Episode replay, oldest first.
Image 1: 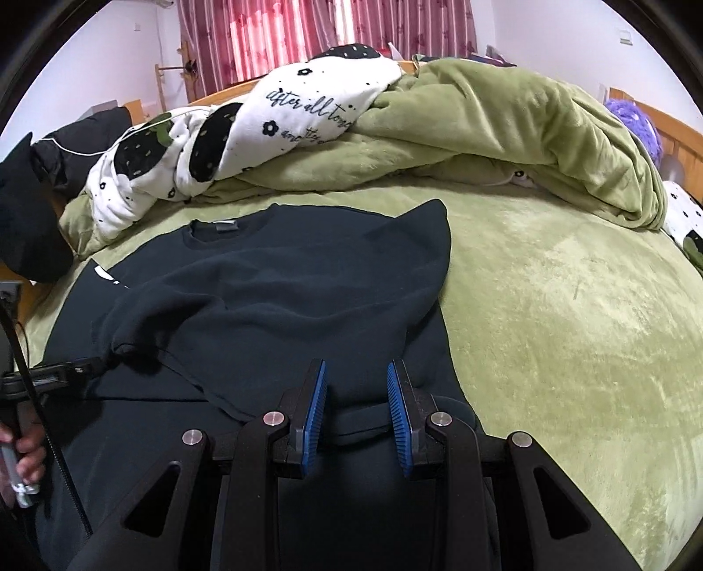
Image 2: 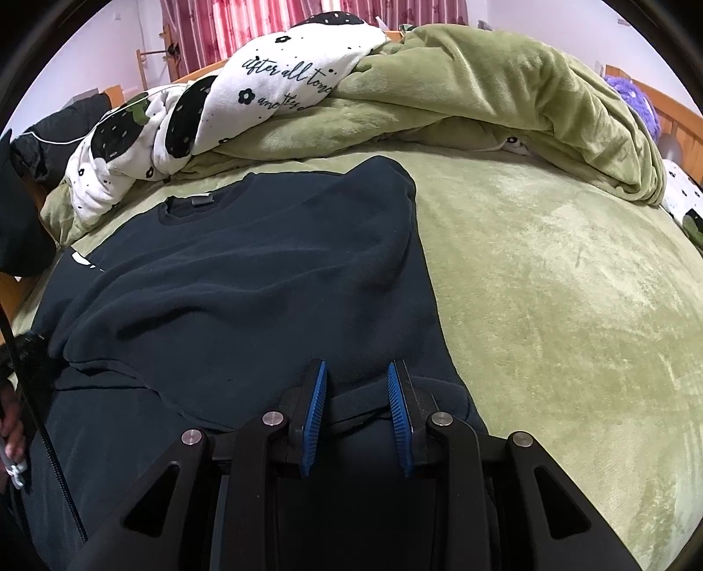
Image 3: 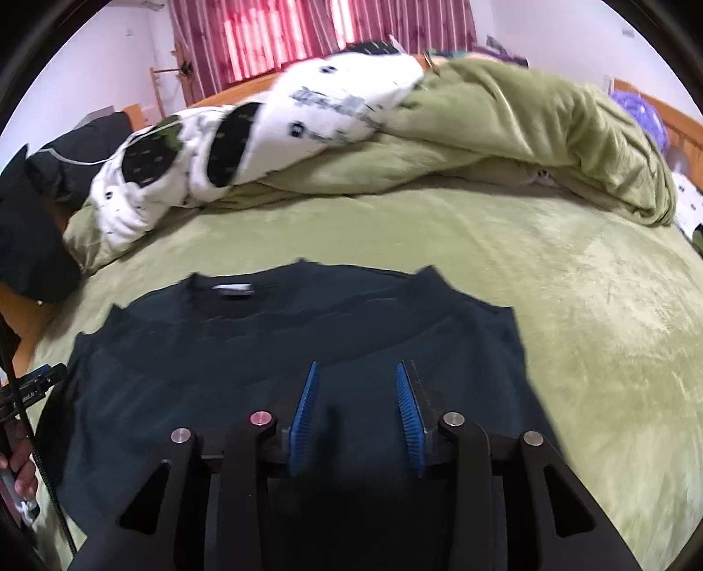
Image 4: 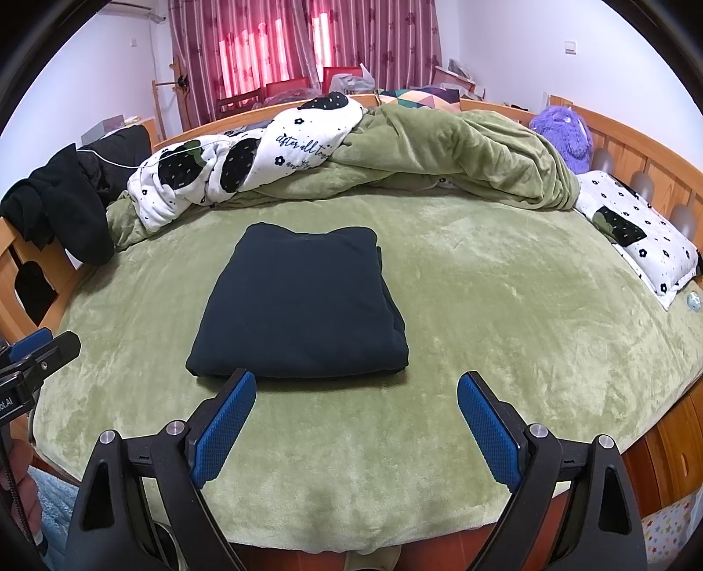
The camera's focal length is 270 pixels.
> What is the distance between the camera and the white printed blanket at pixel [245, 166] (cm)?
62.2 centimeters
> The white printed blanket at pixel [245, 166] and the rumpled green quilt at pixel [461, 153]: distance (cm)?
56.5 centimeters
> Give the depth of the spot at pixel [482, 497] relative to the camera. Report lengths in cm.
20.7 centimeters
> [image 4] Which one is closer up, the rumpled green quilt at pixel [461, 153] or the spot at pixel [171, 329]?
the spot at pixel [171, 329]
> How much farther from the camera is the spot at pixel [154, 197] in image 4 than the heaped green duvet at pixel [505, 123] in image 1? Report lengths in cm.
31.2 centimeters
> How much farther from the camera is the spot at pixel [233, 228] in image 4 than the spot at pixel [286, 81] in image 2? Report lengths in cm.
34.1 centimeters
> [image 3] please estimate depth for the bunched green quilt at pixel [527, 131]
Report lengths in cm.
29.6 centimeters
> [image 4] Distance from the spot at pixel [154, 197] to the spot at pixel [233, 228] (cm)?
32.5 centimeters
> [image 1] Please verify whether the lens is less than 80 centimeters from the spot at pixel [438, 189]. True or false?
true
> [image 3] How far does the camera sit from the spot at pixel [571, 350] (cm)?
18.8 centimeters
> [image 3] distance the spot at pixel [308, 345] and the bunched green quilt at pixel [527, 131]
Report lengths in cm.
43.0 centimeters
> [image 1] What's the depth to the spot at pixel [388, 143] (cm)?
38.0 centimeters
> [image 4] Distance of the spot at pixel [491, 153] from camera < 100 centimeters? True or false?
true
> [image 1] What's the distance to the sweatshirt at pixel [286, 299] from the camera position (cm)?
21.4 centimeters
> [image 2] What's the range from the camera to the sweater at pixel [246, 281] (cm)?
19.8 centimeters
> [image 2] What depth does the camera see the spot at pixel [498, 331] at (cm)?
16.6 centimeters
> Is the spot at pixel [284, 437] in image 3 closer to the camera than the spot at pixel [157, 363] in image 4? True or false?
true
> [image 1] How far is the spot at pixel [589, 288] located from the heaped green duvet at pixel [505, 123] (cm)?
26.9 centimeters
